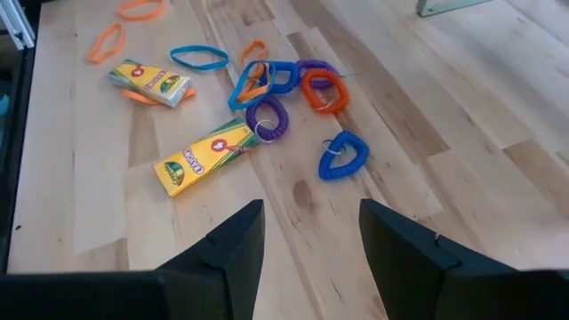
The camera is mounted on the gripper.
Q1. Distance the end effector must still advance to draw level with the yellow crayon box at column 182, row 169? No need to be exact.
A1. About 15 centimetres.

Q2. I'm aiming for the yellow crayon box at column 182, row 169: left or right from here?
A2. Left.

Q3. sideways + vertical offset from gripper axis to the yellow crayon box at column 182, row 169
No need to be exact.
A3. Left 11 centimetres and down 5 centimetres.

